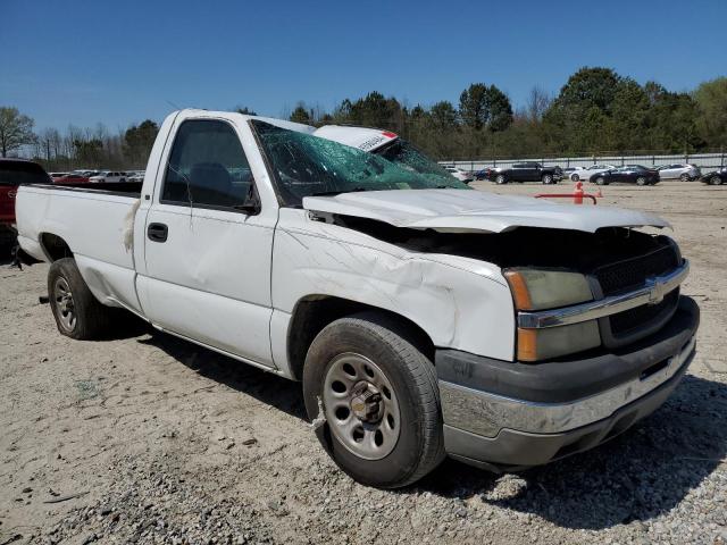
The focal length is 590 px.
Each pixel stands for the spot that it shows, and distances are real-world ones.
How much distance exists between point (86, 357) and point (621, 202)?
2249 centimetres

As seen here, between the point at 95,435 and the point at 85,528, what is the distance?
999 millimetres

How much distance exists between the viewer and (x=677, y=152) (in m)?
63.3

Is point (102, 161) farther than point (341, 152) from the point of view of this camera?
Yes

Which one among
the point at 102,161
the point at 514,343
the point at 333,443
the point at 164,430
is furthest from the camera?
the point at 102,161

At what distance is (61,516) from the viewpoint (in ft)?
8.96

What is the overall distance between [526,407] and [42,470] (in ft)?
8.42

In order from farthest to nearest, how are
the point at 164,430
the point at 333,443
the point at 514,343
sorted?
the point at 164,430, the point at 333,443, the point at 514,343

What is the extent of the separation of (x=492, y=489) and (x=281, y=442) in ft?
4.05

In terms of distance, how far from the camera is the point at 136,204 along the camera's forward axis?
4184 millimetres

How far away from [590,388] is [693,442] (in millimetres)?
1468

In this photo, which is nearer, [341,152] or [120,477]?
[120,477]

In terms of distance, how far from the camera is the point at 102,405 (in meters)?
4.00

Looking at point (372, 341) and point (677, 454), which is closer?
point (372, 341)

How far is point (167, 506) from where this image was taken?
2773 mm

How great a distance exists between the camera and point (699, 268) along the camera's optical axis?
8.45m

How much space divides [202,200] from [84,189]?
2173 mm

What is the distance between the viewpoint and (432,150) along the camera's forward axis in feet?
249

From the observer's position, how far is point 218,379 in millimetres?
4434

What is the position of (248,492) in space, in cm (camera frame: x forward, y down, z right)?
(292, 109, -57)

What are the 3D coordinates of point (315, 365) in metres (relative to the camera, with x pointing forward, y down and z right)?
(2.97, 0.47, -0.24)

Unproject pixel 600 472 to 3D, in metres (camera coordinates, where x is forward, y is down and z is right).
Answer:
(3.02, 1.03, 1.21)

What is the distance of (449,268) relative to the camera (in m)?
2.44
